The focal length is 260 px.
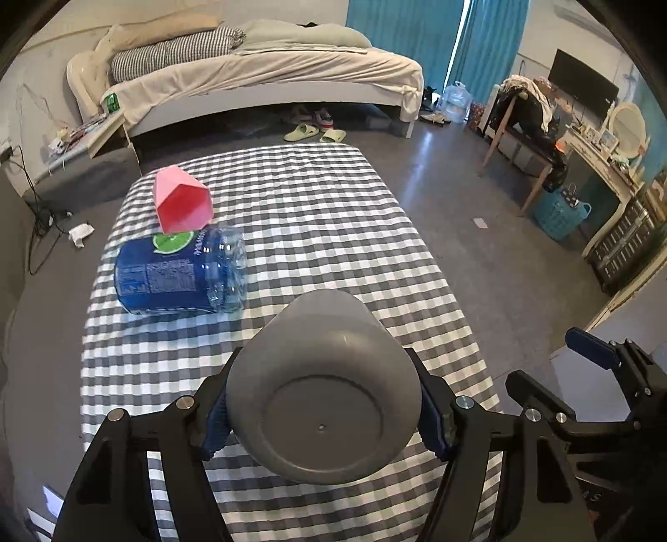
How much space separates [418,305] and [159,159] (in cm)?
172.7

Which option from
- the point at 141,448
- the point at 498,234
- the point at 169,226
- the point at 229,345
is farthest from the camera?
the point at 498,234

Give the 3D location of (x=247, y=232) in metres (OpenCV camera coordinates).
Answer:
(-0.084, -0.059, 0.270)

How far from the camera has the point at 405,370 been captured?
0.255ft

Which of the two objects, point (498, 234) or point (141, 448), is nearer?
point (141, 448)

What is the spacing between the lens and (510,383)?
115 mm

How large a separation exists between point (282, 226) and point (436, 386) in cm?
23.4

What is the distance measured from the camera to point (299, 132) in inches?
55.21

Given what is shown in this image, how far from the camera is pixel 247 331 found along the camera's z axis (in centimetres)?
20.9

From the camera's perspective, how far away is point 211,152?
4.211 ft

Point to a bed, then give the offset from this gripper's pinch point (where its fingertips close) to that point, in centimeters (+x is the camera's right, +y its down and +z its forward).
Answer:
(258,71), offset (-35.5, -119.9, 86.4)

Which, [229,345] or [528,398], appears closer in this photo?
[528,398]

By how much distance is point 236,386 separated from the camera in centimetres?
7.7

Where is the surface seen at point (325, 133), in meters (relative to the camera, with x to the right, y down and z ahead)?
(0.012, -0.944, 1.390)

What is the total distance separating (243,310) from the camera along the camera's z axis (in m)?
0.22

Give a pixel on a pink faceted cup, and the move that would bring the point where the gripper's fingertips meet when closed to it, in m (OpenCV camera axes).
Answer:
(183, 200), offset (-0.143, -0.122, 0.093)

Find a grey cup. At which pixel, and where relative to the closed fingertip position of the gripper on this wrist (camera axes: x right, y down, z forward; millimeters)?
(324, 400), offset (1, 1, -56)

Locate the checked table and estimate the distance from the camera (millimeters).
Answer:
(316,217), 290 millimeters

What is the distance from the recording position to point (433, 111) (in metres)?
2.16

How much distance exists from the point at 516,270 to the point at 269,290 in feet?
4.00

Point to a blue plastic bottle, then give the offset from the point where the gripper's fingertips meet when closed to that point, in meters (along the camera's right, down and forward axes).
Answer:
(179, 275), offset (-0.104, -0.042, 0.034)

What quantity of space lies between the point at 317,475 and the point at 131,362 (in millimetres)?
202
